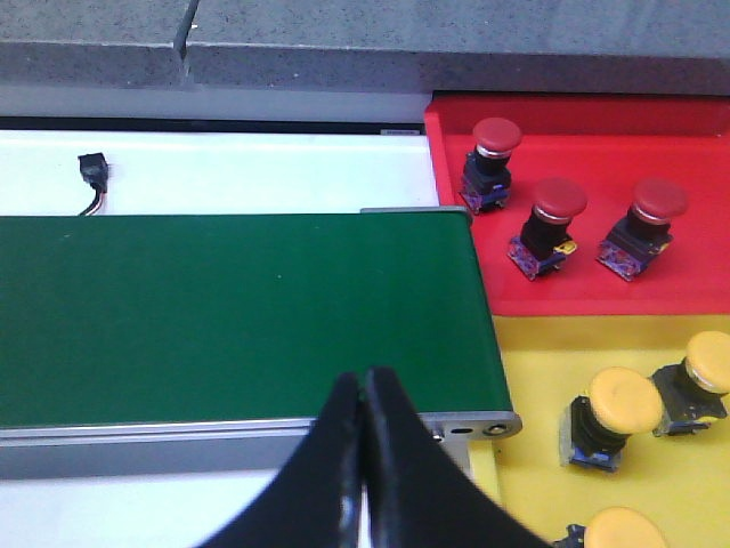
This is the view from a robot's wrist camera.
- left/right shift for the yellow tray seen at x=673, y=480: Right: 19 cm
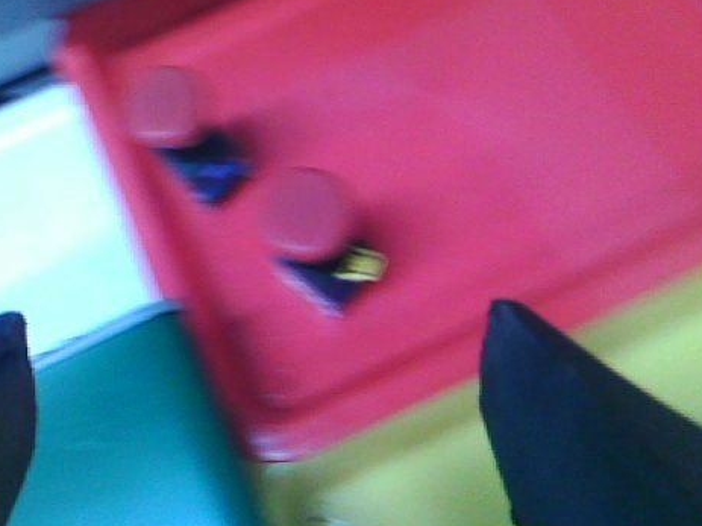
- left/right shift for the red tray seen at x=508, y=59: Right: 12 cm
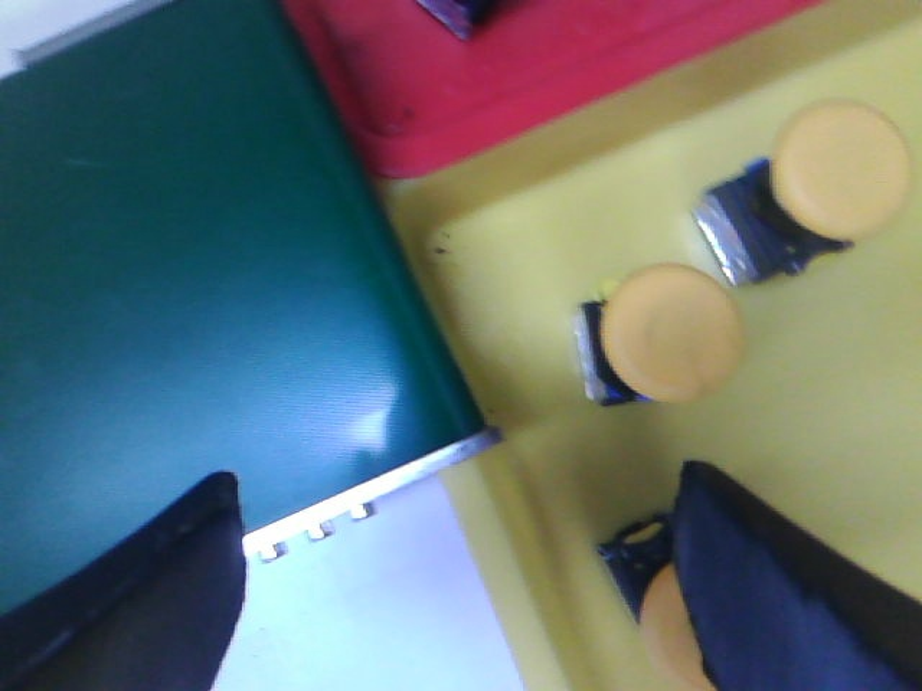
- left/right shift for the yellow tray seen at x=516, y=231: Right: 2 cm
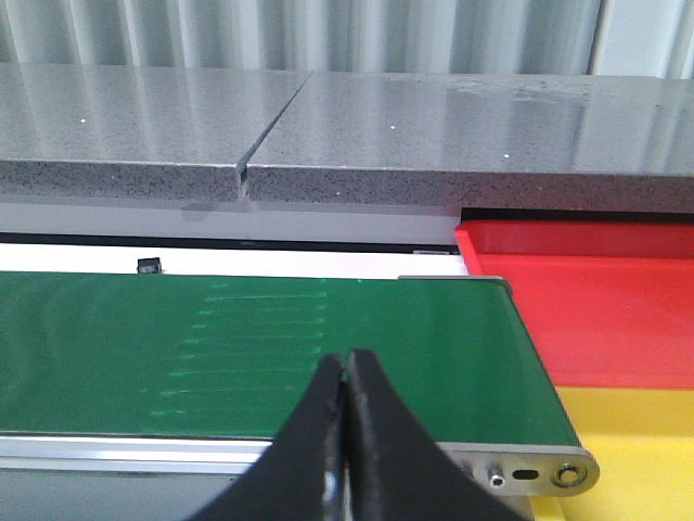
- left/right shift for the yellow plastic tray seen at x=637, y=431: Right: 18 cm
